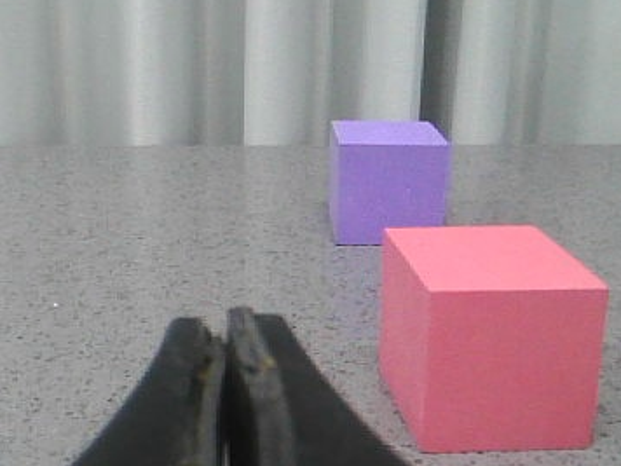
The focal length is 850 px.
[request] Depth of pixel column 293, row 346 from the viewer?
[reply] 0.104 meters
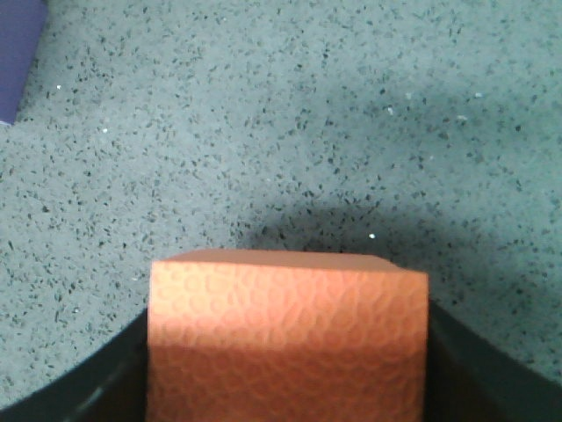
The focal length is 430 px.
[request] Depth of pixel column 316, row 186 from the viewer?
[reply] 0.182 meters
